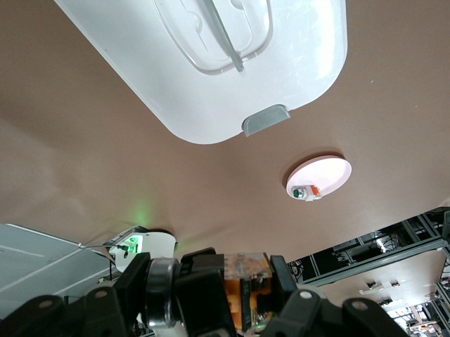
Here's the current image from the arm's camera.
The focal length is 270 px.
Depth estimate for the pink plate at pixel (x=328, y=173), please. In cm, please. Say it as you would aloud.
seventy-six centimetres
